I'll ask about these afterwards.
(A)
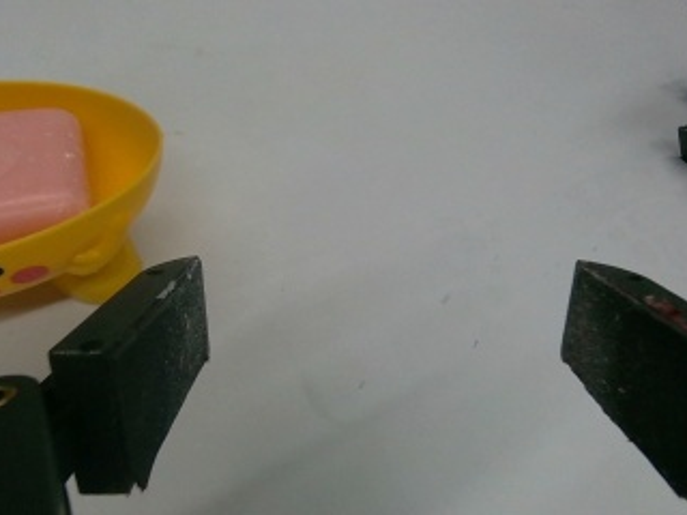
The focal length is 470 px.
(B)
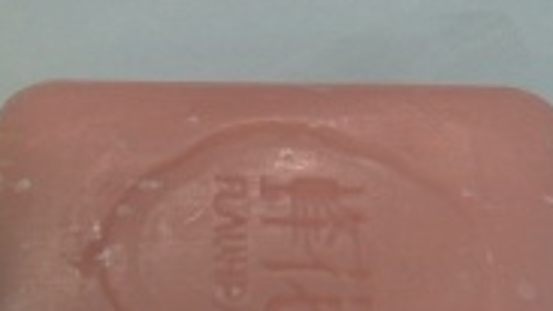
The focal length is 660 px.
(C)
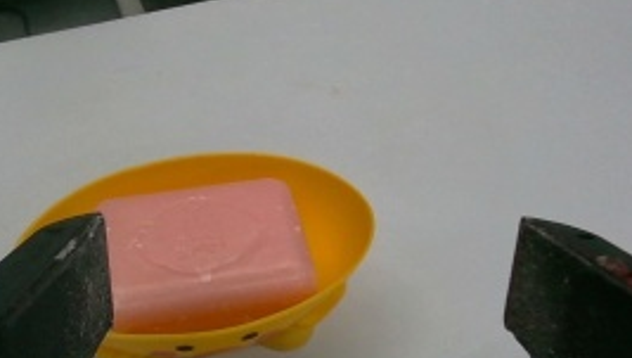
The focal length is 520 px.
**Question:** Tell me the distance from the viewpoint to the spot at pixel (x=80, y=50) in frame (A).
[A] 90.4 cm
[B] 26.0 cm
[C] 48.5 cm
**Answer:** [B]

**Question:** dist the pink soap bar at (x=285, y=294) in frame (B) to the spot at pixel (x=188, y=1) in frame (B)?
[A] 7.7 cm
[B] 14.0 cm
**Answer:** [A]

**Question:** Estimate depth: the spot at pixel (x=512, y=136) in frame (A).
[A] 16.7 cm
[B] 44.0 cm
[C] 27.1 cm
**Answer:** [C]

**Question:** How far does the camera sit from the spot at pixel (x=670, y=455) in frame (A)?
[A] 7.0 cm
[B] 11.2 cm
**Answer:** [A]

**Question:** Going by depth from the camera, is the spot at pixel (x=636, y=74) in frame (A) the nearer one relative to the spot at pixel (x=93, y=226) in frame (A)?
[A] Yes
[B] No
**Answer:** [B]

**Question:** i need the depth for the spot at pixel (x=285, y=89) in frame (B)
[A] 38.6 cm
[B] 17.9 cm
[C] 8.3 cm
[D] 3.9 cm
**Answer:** [C]

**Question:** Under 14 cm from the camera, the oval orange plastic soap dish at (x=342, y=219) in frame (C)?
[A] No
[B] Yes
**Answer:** [A]

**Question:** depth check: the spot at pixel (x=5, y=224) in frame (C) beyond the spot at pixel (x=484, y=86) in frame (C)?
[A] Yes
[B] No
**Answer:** [B]

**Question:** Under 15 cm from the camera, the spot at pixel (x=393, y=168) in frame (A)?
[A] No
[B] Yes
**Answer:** [A]

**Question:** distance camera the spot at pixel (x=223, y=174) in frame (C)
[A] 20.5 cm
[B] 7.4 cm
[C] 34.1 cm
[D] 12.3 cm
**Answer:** [A]

